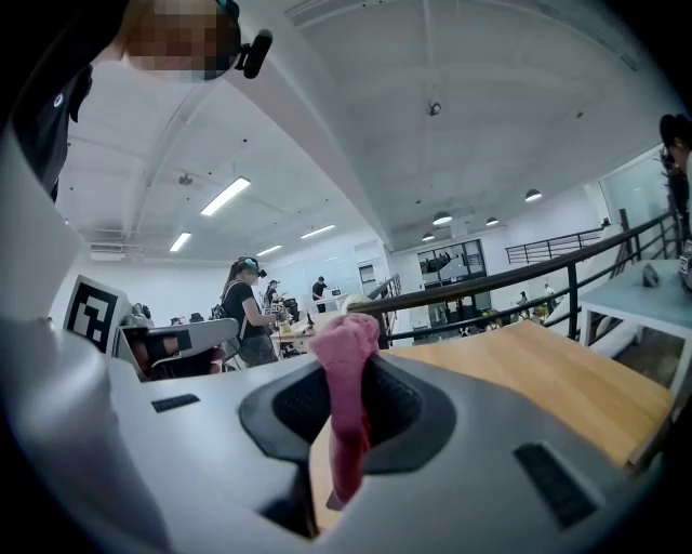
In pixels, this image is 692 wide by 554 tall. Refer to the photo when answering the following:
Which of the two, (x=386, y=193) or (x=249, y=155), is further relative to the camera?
(x=386, y=193)

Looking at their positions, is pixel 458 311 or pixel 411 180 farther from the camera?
pixel 458 311

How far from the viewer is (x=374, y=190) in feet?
12.695

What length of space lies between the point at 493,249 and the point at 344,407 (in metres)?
7.391

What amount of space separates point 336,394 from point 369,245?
5692 millimetres

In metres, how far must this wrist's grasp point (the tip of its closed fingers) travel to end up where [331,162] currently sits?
1.508

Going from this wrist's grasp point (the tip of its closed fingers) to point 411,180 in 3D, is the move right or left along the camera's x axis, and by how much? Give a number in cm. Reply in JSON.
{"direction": "right", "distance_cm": 153.5}

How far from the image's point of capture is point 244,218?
408.6 centimetres

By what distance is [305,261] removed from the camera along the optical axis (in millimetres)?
5967

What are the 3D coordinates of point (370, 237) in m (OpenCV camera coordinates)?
(0.716, -1.187, 5.532)

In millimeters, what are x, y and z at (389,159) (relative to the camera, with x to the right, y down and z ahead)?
(813, -2275, 2867)

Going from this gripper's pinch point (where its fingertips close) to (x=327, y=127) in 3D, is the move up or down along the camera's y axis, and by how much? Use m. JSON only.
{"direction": "up", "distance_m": 1.056}

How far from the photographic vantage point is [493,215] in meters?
4.677

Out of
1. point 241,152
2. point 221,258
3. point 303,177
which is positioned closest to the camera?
point 241,152

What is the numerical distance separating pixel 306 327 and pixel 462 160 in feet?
14.876

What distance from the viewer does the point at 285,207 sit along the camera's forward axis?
4234 millimetres

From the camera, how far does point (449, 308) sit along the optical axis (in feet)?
20.775

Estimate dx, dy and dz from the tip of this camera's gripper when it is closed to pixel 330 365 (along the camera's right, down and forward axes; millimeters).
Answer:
(-4, 2, -19)

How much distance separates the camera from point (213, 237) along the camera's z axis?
4.411 meters

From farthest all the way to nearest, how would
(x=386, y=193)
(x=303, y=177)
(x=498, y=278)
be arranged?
(x=386, y=193), (x=303, y=177), (x=498, y=278)

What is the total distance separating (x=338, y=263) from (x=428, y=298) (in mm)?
4922

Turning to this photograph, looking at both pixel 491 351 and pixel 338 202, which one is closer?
pixel 491 351

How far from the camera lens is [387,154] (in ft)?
8.920

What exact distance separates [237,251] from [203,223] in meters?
1.976

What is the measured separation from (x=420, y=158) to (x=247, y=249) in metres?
6.353

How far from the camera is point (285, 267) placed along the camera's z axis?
6.055 metres

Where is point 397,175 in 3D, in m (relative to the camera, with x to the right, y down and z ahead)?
(1.115, -2.244, 3.402)
